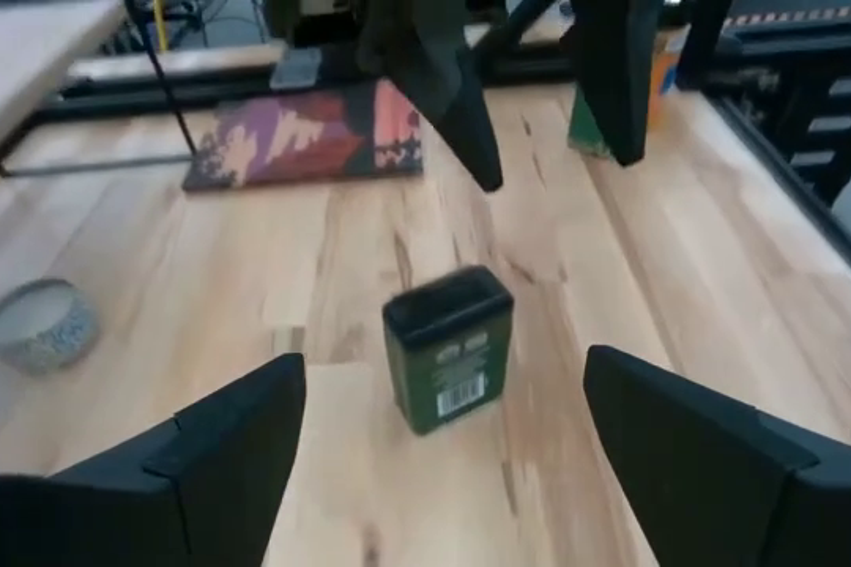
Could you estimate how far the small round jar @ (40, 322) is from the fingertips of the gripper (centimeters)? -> 31.0 cm
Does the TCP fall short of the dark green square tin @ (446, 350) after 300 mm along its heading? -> no
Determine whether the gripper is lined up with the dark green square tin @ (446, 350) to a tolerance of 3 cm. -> no
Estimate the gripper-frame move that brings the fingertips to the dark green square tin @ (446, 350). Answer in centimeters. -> right 1.1 cm, down 5.0 cm, forward 11.3 cm
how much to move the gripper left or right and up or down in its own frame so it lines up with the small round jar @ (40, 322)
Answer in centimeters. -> left 23.4 cm, down 7.1 cm
